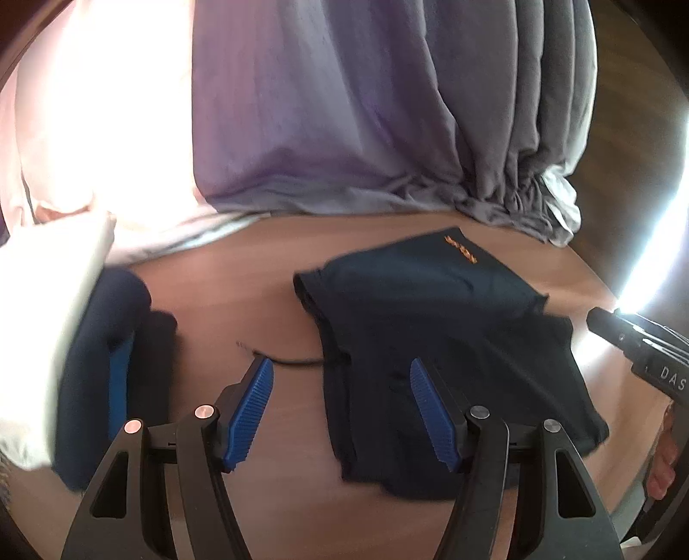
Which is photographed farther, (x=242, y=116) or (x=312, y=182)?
(x=312, y=182)

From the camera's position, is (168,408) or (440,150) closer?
(168,408)

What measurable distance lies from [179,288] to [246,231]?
0.519 feet

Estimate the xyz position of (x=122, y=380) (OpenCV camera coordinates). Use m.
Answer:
(-0.176, 0.071, 0.150)

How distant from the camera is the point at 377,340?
251 millimetres

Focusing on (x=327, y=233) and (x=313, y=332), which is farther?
(x=327, y=233)

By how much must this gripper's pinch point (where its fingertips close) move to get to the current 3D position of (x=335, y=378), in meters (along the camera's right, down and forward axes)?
(-0.004, 0.039, 0.090)

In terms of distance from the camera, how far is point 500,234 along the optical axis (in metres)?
0.46

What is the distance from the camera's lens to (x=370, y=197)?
45.4 cm

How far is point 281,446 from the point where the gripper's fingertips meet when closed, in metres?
0.12

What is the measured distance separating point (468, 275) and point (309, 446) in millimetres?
310

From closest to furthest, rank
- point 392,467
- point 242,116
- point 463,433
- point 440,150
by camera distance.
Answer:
point 463,433 → point 392,467 → point 242,116 → point 440,150

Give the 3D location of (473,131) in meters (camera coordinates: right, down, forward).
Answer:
(0.232, -0.280, 0.352)

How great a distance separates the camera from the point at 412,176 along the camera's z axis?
49.5 cm

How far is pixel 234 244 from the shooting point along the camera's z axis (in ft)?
1.30

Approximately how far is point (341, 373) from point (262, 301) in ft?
0.46

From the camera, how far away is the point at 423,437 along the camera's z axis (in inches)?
7.23

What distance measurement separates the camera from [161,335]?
21.8 centimetres

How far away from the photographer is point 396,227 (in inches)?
17.57

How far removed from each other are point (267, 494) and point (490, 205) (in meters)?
0.60

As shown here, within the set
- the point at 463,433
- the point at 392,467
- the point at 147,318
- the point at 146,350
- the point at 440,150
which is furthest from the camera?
the point at 440,150

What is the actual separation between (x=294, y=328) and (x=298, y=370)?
0.173 ft

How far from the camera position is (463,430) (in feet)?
0.21

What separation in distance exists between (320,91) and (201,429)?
1.257 ft

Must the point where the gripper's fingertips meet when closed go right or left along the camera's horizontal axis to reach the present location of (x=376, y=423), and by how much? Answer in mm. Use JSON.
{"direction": "right", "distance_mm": 29}

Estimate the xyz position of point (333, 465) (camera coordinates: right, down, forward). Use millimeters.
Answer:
(-5, 138, 178)

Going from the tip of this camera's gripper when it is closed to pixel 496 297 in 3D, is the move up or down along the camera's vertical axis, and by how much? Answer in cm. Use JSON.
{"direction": "up", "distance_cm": 2.9}
